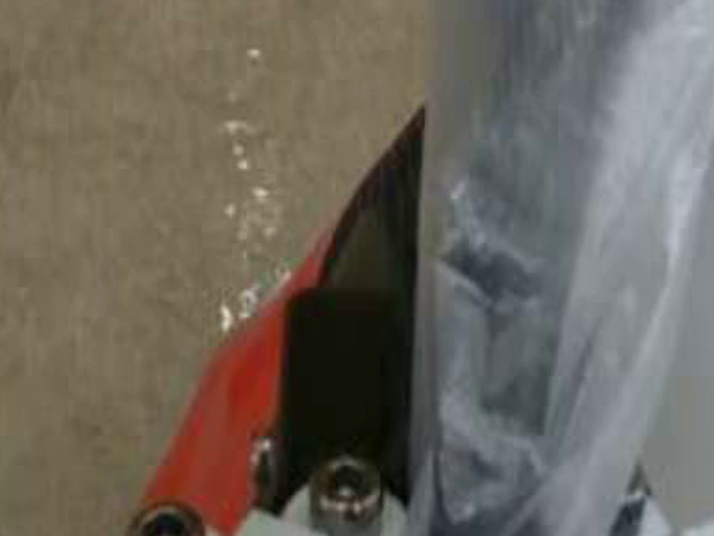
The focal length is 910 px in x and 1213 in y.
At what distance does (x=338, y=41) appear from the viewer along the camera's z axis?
0.604 metres

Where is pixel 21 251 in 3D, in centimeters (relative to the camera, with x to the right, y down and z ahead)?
(-18.5, -0.7, 49.9)

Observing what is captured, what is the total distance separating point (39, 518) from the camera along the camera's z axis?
0.444m

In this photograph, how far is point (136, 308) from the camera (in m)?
0.499

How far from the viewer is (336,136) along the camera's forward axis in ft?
1.876

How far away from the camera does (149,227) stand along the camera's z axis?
0.521 m

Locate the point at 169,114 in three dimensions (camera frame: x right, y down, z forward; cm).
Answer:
(-11.4, -7.0, 55.4)

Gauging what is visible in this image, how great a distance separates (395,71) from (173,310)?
0.650 ft

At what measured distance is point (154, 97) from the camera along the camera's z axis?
0.558 meters

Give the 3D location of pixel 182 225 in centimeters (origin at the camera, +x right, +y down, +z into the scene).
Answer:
(-10.0, -1.8, 52.6)

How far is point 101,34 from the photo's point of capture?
0.570 meters

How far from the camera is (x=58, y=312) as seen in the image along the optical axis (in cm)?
48.9

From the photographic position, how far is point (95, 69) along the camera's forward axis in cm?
55.8
